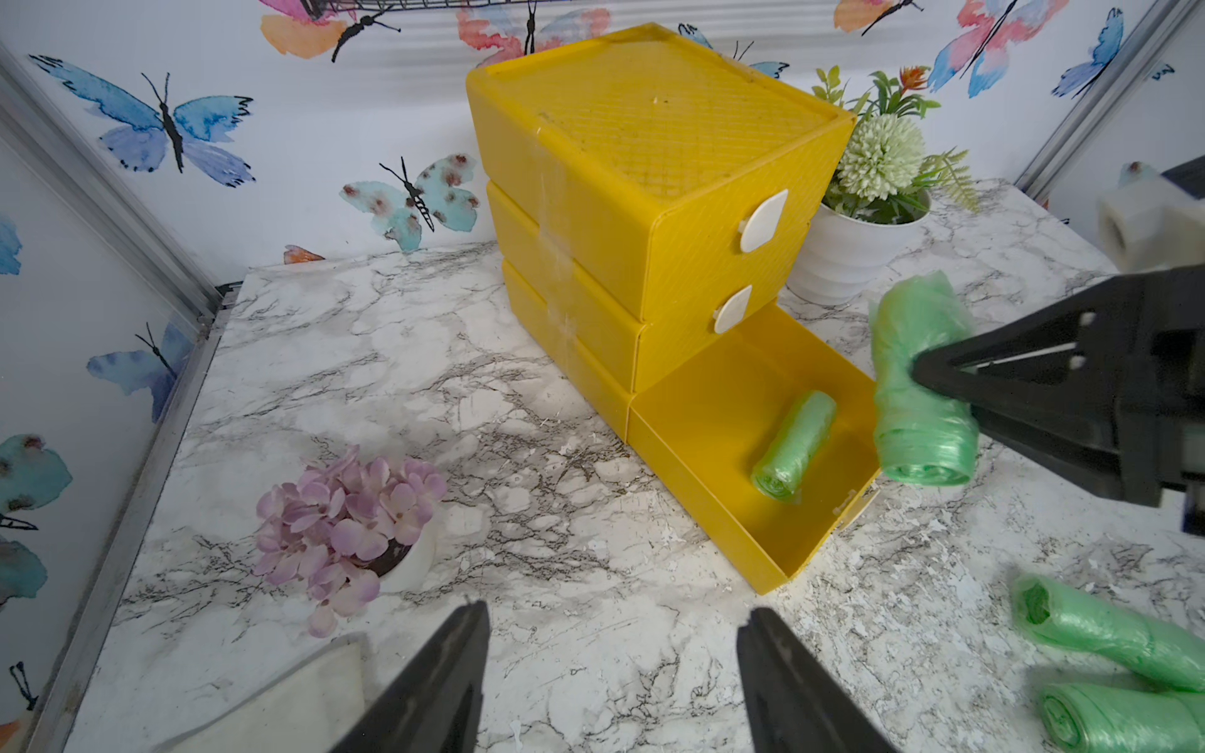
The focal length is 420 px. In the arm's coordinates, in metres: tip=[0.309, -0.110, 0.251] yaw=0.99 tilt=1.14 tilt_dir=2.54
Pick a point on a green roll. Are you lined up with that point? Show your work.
Green roll: pixel (780, 472)
Where the gripper would land, going straight down: (593, 699)
Error right in the image ~ 0.146 m
Error up in the image ~ 0.138 m
Image right, in the arm's axes = (cos(yaw), sin(yaw)) = (cos(0.99), sin(0.99)) = (0.549, 0.836)
Image up, in the arm's axes = (-sin(yaw), cos(yaw)) = (-0.836, 0.549)
Move = error right * image right + error up * image up = 0.146 * (0.549, 0.836) + 0.138 * (-0.836, 0.549) = (-0.035, 0.198) m
Goal = tip + move = (0.309, -0.110) + (-0.035, 0.198) = (0.274, 0.088) m
Length of the move = sqrt((-0.035)**2 + 0.198**2) = 0.201 m
Lined up (within 0.02 m)? 0.201 >= 0.02, so no
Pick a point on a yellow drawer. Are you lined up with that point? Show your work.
Yellow drawer: pixel (637, 139)
Where the gripper would land, going straight down: (593, 699)
Error right in the image ~ 0.018 m
Error up in the image ~ 0.246 m
Image right, in the arm's axes = (cos(yaw), sin(yaw)) = (cos(0.99), sin(0.99)) = (0.549, 0.836)
Image up, in the arm's axes = (-sin(yaw), cos(yaw)) = (-0.836, 0.549)
Move = error right * image right + error up * image up = 0.018 * (0.549, 0.836) + 0.246 * (-0.836, 0.549) = (-0.196, 0.150) m
Goal = tip + move = (0.309, -0.110) + (-0.196, 0.150) = (0.113, 0.040) m
Length of the move = sqrt((-0.196)**2 + 0.150**2) = 0.247 m
Lined up (within 0.02 m)? 0.247 >= 0.02, so no
